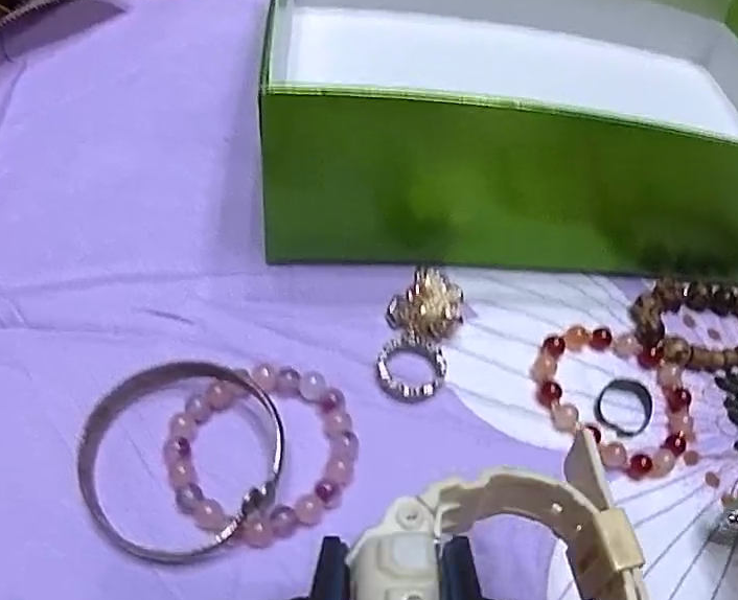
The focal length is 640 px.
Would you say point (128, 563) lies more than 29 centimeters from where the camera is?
No
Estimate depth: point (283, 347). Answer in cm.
20.5 centimeters
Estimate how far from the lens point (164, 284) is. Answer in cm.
21.6 centimeters
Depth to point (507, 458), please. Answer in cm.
18.8 centimeters
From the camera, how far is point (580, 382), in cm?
20.8 centimeters
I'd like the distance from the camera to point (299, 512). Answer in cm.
17.1 centimeters
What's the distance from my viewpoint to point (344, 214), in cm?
21.0 centimeters
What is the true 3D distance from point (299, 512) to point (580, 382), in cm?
10.4 centimeters
